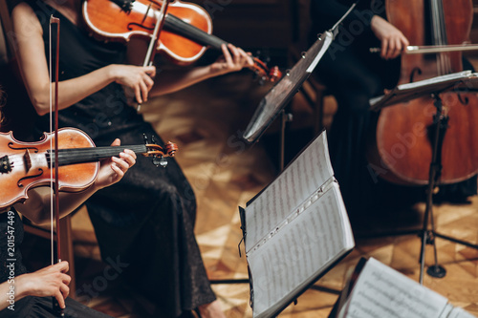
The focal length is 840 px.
How big is the violin bow near (54, 184) along its longest side?
[1] 0.36 m [2] 0.71 m
[2] 0.71 m
